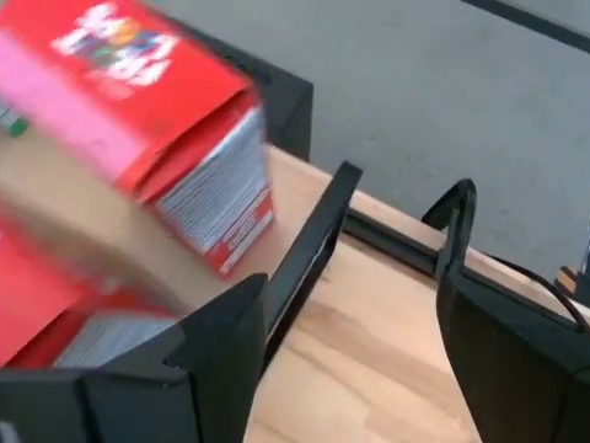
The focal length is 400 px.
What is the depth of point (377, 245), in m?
0.356
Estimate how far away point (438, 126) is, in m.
1.348
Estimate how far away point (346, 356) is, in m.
0.340
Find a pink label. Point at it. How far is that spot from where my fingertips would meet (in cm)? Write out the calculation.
Where the fingertips would meet: at (355, 291), depth ≈ 10.9 cm
Pink label: at (57, 106), depth ≈ 9.5 cm
Ahead = object depth - fingertip depth = 9.5 - 10.9 = -1.4 cm
Right of the fingertips ≈ -7.3 cm
Down from the fingertips ≈ -4.7 cm
Total distance = √(ahead² + right² + down²) = √((-1.4)² + (-7.3)² + (-4.7)²) = 8.8 cm
